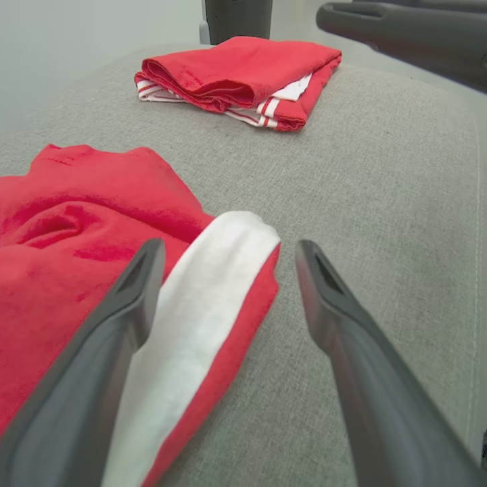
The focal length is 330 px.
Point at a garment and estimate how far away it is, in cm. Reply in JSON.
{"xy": [264, 85], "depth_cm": 30.6}
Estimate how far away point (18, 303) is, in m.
0.105
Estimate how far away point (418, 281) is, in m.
0.211
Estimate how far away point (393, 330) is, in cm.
18.6
